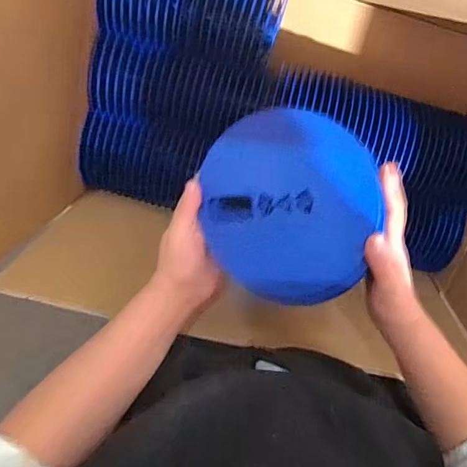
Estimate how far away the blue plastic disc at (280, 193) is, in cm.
41.4
